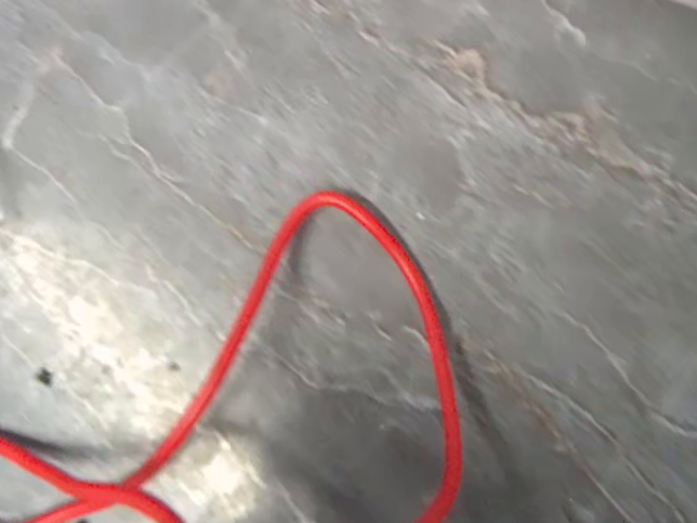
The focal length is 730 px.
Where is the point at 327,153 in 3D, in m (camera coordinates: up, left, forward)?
(0.022, 0.004, 0.148)

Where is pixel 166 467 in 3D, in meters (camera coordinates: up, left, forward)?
(-0.037, 0.036, 0.153)

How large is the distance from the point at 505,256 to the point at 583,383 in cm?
2.7

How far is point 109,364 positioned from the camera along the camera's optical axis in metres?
0.15

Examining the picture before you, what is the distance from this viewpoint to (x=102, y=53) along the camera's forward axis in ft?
0.50

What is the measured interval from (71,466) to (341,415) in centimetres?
5.6

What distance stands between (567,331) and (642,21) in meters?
0.06

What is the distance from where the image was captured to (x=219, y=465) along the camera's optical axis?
0.497ft

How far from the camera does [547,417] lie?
144 millimetres

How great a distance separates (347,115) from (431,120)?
0.02 meters

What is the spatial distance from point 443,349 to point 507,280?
0.02 metres

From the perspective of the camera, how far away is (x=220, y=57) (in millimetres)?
151

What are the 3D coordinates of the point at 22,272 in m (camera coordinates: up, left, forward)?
(-0.001, 0.068, 0.156)

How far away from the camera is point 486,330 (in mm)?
145

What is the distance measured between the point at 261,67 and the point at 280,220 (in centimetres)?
3.0

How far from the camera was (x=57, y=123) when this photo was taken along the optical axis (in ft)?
0.51

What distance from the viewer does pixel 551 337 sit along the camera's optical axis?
0.14 metres

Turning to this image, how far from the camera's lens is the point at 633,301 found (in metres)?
0.14
